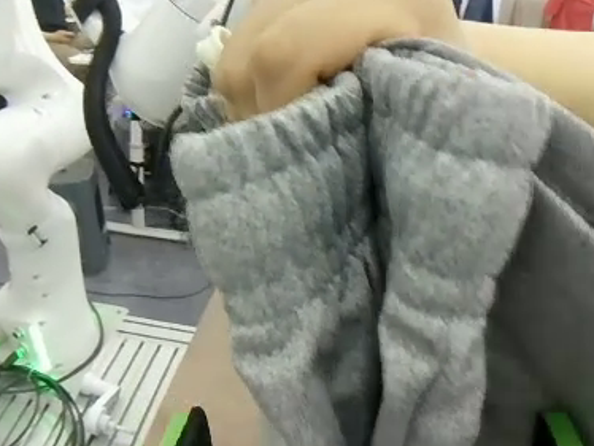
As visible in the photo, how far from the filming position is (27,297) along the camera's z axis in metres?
0.770

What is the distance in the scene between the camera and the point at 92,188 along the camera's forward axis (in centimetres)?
230.3

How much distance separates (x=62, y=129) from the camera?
69.5 centimetres

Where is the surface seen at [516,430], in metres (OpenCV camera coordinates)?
(0.054, 0.052, 0.129)

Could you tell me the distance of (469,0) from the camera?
3863mm

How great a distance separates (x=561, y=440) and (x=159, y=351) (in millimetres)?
825

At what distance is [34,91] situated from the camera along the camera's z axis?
0.687m

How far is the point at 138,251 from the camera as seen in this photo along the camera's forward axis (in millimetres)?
2607

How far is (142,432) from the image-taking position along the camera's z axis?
2.372ft

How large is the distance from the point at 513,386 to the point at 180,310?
7.179 ft

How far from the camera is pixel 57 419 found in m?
0.722

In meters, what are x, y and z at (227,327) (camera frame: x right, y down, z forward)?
(-0.090, 0.132, 0.725)

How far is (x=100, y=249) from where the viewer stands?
2409 mm

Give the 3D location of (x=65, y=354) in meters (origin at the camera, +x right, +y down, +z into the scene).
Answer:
(-0.353, 0.191, 0.807)
